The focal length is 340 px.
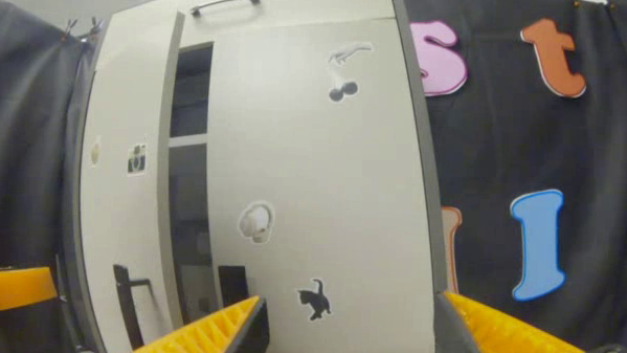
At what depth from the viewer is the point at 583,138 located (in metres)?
0.65

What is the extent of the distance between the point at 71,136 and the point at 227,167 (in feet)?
2.20

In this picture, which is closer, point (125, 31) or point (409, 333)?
point (409, 333)

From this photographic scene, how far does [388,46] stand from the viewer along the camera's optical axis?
1.373 feet

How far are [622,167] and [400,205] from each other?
72.4 cm

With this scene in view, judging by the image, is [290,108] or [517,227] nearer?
[290,108]

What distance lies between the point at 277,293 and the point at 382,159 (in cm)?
22.9

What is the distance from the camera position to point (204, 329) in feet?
0.39

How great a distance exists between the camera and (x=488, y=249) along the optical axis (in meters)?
0.70

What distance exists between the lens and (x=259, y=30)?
0.46 metres

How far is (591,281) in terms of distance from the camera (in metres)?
0.62

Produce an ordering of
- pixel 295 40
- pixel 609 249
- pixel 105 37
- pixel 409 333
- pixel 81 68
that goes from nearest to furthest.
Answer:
1. pixel 409 333
2. pixel 295 40
3. pixel 105 37
4. pixel 609 249
5. pixel 81 68

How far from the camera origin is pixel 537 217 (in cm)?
67.3

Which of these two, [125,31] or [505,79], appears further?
[505,79]

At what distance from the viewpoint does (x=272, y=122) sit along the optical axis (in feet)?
1.40

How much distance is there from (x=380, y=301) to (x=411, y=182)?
168mm

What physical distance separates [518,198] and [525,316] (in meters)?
0.36

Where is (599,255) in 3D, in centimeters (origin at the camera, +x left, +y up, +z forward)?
(-72.6, -24.8, 61.3)

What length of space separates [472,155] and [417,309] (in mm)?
489

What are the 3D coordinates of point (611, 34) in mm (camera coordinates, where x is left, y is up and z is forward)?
(-900, 485, 628)

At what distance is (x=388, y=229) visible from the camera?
1.261 ft

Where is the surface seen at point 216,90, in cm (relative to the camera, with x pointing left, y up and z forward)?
(14.0, 13.6, 44.8)

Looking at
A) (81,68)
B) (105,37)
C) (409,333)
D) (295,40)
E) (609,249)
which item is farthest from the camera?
(81,68)
